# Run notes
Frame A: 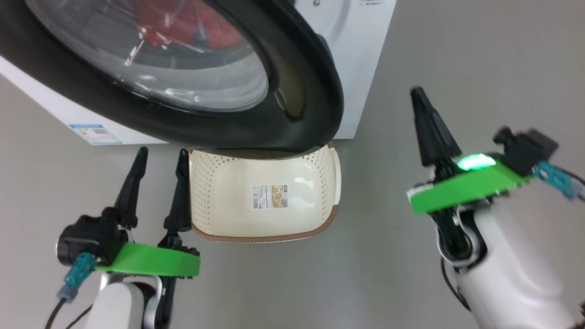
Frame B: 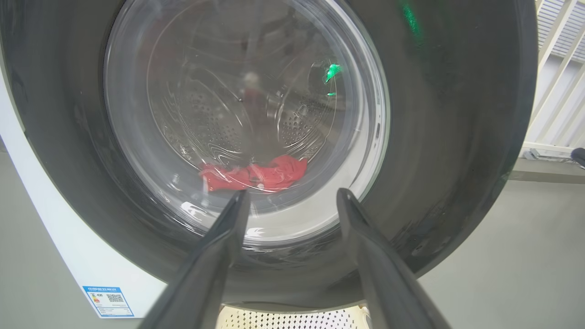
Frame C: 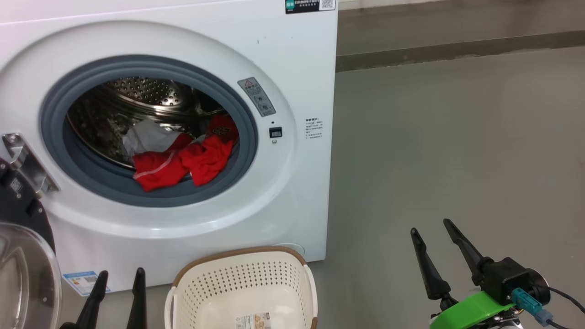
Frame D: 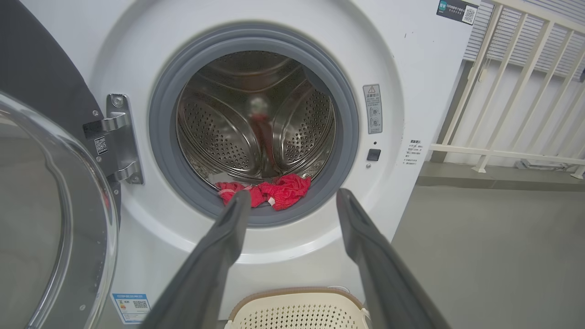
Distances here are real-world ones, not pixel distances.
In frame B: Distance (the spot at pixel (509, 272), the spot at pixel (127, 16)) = 1130 mm
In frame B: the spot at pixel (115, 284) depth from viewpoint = 384 mm
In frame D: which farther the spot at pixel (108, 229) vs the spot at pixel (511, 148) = the spot at pixel (511, 148)
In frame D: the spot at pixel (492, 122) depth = 1258 mm
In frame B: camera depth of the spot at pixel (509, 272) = 691 mm
